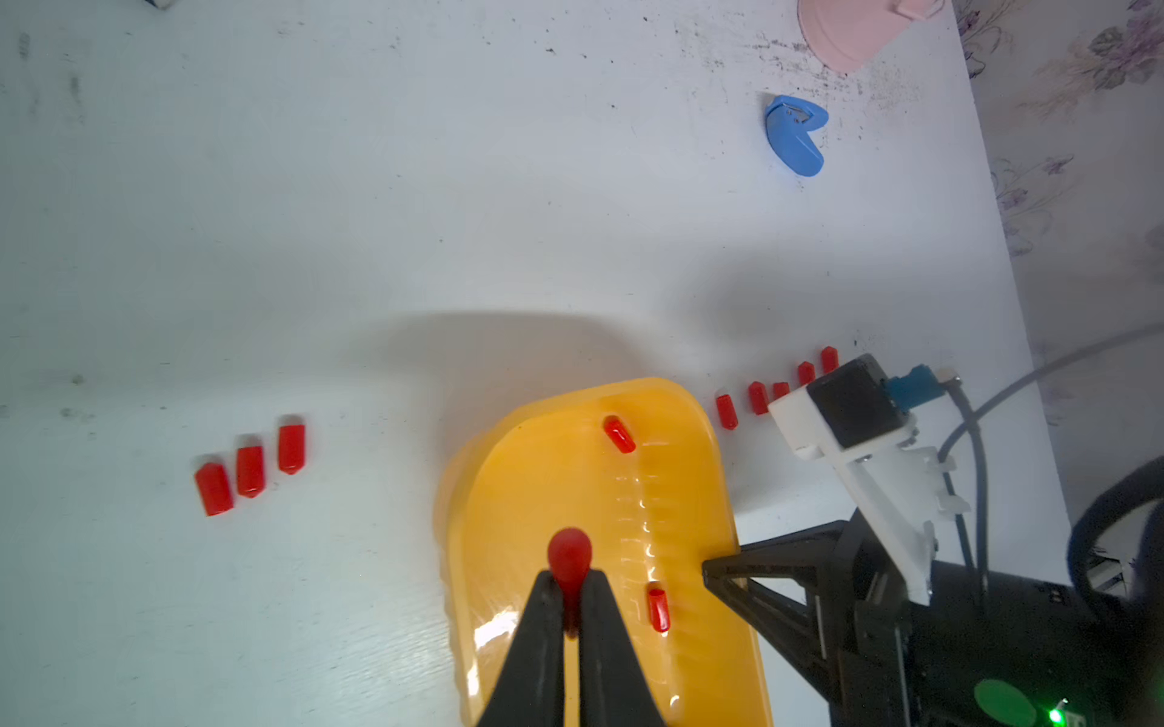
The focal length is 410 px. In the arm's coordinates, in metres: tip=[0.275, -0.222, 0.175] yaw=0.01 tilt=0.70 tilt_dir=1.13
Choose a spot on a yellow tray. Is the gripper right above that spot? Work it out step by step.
Yellow tray: pixel (539, 475)
Going straight down, the gripper lands at: (578, 588)
Gap right in the image ≈ 0.033 m, after correcting for the viewing angle (in raw pixels, the point is left of the landing spot)
Gap up in the image ≈ 0.007 m
Image right, in the arm's axes = (cos(yaw), sin(yaw)) = (cos(0.01), sin(0.01)) = (1.000, 0.010)
Image up, in the arm's axes = (-sin(yaw), cos(yaw)) = (-0.010, 1.000)
Move = gap right * image right + gap up * image up = 0.033 * (1.000, 0.010) + 0.007 * (-0.010, 1.000) = (0.033, 0.007) m
New position = tip + move = (0.275, -0.222) + (0.033, 0.007) = (0.308, -0.215) m
Length of the move = sqrt(0.033^2 + 0.007^2) = 0.034 m
Lined up (within 0.02 m)? 0.034 >= 0.02, so no
